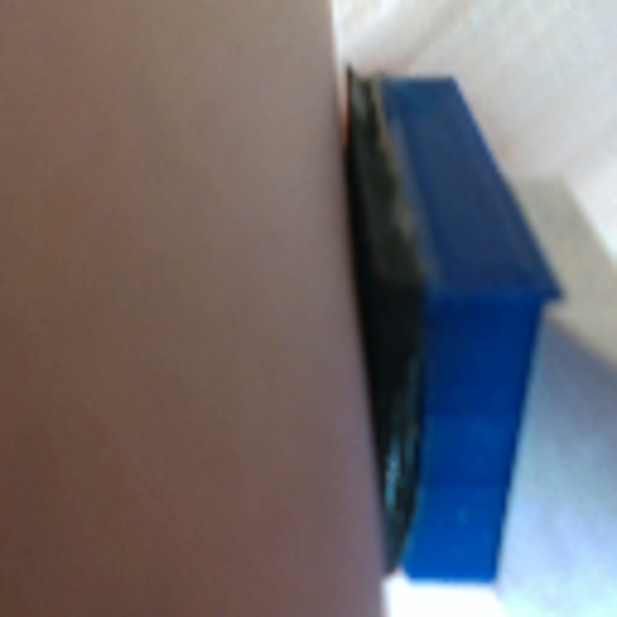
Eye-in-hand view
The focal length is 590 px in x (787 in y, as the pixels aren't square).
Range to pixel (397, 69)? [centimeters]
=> 20
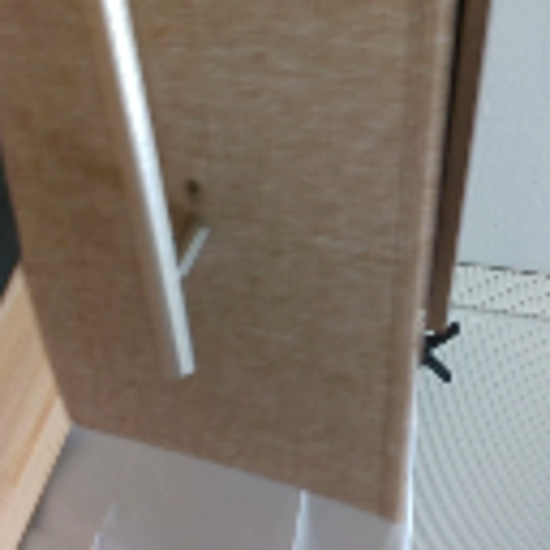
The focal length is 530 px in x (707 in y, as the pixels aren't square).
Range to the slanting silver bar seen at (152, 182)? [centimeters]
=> 18
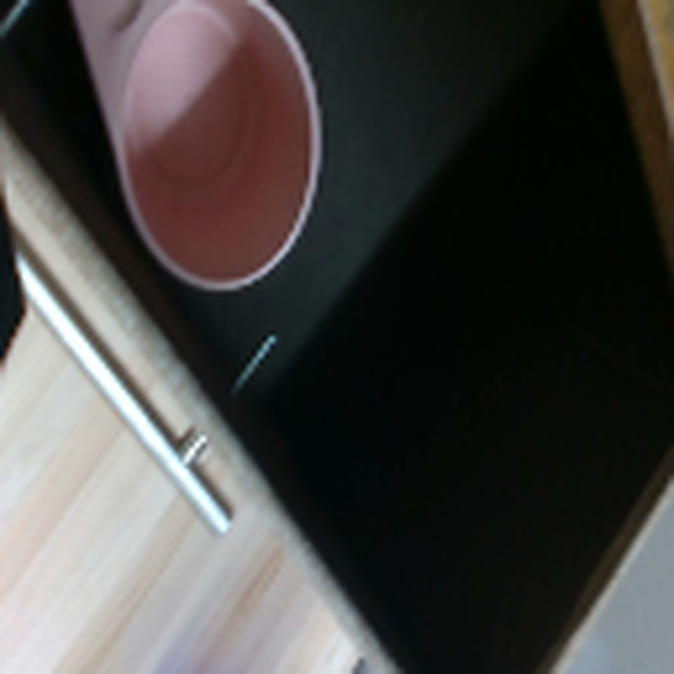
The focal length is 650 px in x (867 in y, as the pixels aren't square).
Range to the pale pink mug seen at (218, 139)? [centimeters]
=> 28
